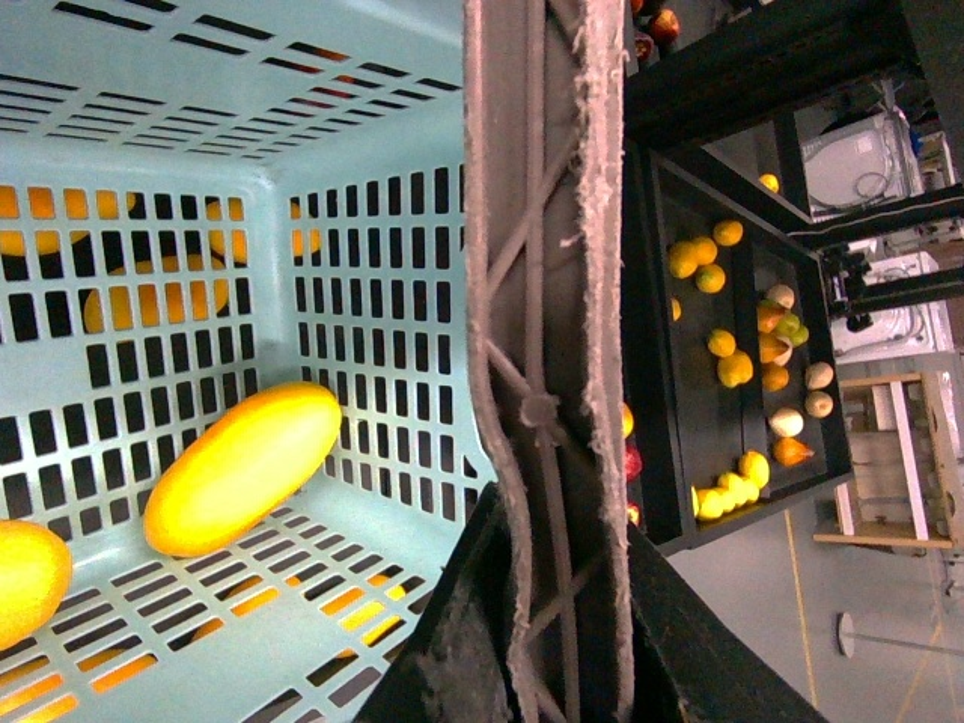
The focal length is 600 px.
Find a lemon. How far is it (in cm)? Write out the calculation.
Location: (23, 580)
Endpoints: (36, 523), (36, 630)
Span in pixels = 630 - 523 = 107 px
Real span: about 4.3 cm
Distance = focal length * real span / span in pixels = 600 * 4.3 / 107 = 24.1 cm
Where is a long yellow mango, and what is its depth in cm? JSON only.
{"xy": [240, 467], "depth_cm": 30.1}
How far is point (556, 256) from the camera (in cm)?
7.2
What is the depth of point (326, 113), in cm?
25.1
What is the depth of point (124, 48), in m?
0.18
